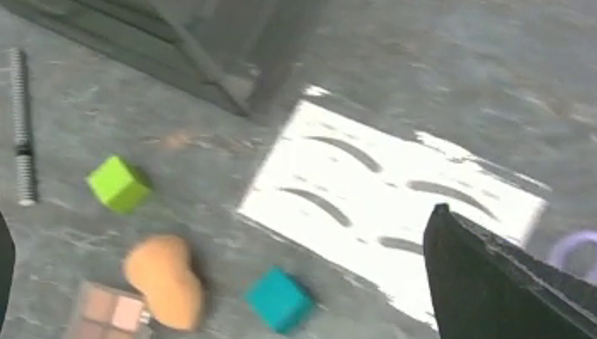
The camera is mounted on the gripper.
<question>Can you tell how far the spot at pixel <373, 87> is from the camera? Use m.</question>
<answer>Looks like 0.451 meters.</answer>
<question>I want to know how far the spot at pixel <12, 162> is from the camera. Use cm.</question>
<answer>51.1 centimeters, roughly.</answer>
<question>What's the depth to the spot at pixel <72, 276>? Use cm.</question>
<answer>It's about 46.5 centimeters away.</answer>
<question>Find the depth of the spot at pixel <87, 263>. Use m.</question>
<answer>It's roughly 0.465 meters from the lens.</answer>
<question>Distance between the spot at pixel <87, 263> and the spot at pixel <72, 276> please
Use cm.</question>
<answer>They're about 1.4 centimeters apart.</answer>
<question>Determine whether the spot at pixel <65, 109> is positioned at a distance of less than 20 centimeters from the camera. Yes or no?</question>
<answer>no</answer>
